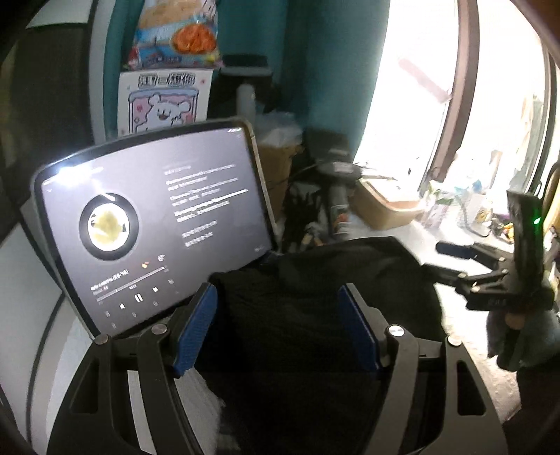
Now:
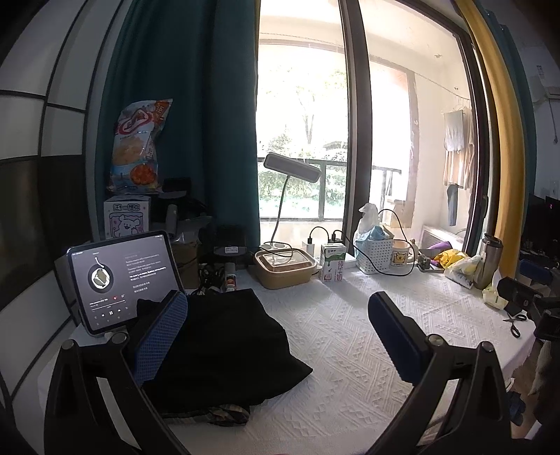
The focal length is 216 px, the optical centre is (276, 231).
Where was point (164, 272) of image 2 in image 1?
[244, 199]
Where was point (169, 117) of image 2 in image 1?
out of view
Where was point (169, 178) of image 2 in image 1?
[231, 54]
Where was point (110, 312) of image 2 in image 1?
[137, 297]
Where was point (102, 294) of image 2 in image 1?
[115, 262]
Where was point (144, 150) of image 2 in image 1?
[201, 5]
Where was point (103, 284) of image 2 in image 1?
[116, 240]
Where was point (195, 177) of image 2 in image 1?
[273, 57]
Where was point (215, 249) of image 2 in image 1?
[320, 163]
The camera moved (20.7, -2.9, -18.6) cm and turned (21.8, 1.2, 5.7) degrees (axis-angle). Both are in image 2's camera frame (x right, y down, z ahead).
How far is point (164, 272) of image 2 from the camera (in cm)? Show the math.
Same point in image 1: (244, 199)
Lens distortion: too large to triangulate
Estimated depth: about 42.4 cm
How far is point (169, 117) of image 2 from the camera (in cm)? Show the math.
Same point in image 1: out of view, so can't triangulate
Estimated depth: about 54.5 cm
